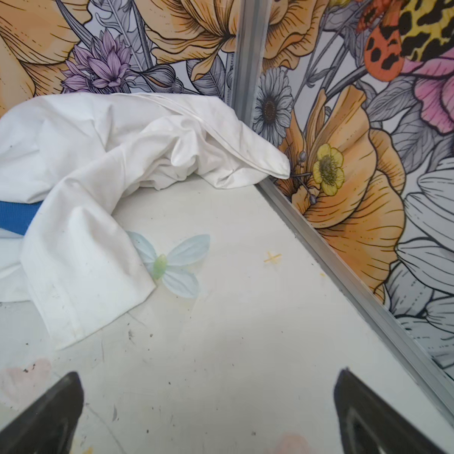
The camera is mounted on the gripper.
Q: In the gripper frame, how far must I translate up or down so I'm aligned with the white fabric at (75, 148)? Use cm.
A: 4.9 centimeters up.
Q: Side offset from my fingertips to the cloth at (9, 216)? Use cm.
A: 18.8 centimeters to the left.
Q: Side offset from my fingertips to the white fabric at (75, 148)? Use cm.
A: 12.9 centimeters to the left.
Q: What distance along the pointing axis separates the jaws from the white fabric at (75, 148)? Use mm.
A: About 201 millimeters.
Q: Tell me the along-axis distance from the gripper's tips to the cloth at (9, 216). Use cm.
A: About 16.6 centimeters.
